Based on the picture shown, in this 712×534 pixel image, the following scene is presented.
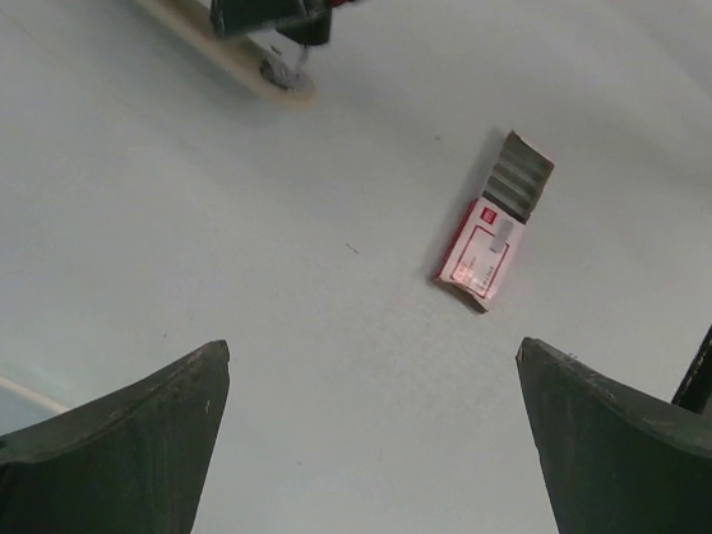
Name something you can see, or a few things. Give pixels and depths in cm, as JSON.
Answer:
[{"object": "red-and-white box", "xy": [490, 240], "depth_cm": 33.1}]

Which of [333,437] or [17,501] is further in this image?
[333,437]

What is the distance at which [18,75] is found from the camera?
0.282 m

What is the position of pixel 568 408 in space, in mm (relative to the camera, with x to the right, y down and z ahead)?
(48, 32, 110)

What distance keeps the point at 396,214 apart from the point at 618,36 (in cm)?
27.9

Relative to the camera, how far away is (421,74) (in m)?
0.355

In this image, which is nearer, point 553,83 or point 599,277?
point 599,277

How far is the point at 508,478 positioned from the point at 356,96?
0.261 meters

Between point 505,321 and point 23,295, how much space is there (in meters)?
0.272

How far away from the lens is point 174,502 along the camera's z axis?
10.7 cm

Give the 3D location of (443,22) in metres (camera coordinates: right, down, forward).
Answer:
(0.065, -0.182, 0.373)

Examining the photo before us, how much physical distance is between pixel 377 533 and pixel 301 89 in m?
0.264

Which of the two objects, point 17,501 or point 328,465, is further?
point 328,465

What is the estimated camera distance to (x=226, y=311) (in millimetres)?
275

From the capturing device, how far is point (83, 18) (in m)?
0.301

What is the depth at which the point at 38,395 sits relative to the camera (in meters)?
0.241

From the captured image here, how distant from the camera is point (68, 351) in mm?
250

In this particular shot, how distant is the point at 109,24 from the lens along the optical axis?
11.94 inches
